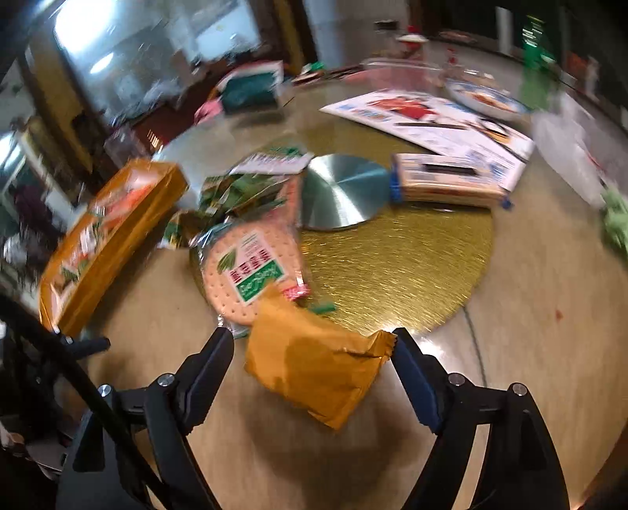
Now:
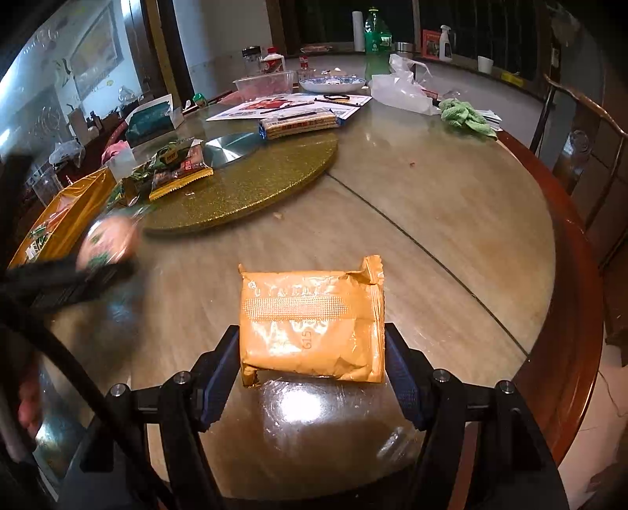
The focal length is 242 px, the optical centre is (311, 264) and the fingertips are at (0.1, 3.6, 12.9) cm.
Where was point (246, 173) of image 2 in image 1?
[360, 253]
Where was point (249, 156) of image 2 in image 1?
[368, 222]
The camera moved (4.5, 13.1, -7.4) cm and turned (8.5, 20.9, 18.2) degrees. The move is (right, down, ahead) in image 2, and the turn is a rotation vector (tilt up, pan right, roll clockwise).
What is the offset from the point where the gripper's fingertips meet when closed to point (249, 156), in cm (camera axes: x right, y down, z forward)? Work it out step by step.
Match in image 1: (368, 222)
Lens distortion: too large to triangulate
Estimated depth: about 28.0 cm
Right of the camera: about -7.9 cm
Down from the camera: about -13.9 cm
Offset = (right, down, depth) - fingertips = (-7.9, -13.9, 28.0) - (0.1, 3.6, 12.9) = (-8.0, -17.5, 15.1) cm
Between the fingers? no
